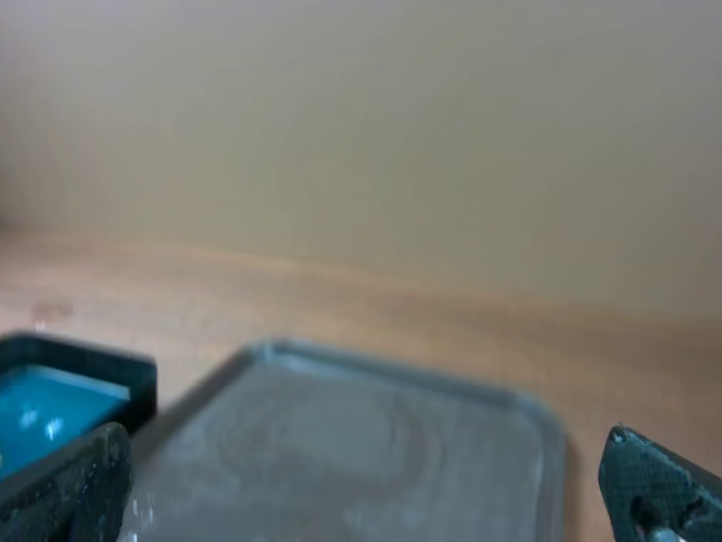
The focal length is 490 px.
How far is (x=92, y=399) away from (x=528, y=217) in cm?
48.8

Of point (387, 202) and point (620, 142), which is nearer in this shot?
point (620, 142)

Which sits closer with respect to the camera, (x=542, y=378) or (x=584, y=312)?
(x=542, y=378)

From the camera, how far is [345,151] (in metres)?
0.63

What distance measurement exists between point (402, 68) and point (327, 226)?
0.23 metres

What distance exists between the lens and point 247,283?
2.141ft

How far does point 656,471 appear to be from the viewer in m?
0.08

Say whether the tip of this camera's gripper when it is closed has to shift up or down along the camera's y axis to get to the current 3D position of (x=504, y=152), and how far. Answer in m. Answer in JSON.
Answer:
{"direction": "up", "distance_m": 0.170}

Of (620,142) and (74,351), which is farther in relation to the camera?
(620,142)

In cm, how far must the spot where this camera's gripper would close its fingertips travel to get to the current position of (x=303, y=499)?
26.2

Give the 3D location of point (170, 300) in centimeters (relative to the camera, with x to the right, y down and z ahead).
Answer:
(-23.8, 3.7, 61.3)

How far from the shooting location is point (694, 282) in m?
0.53

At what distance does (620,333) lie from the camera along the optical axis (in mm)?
519

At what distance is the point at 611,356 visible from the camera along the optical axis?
47.9 centimetres

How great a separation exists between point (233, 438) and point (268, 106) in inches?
17.20

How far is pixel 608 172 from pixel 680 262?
5.11 inches

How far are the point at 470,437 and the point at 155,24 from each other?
0.65 m

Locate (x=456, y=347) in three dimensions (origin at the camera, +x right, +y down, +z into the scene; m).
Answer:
(0.098, 0.078, 0.501)

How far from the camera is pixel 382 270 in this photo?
0.68 meters

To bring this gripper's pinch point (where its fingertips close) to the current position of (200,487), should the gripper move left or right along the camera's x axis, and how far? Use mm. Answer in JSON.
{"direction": "left", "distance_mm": 111}

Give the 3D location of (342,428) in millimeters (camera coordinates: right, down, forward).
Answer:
(-15, 125, 388)

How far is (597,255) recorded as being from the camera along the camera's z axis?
22.13 inches

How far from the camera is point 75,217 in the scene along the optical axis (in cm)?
86.4

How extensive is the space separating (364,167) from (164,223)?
366 mm

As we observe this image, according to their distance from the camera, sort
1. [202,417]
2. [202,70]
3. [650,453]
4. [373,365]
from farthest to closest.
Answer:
[202,70] → [373,365] → [202,417] → [650,453]

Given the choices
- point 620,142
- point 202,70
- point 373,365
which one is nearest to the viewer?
point 373,365

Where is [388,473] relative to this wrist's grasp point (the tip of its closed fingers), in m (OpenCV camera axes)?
(0.019, 0.109, 0.250)
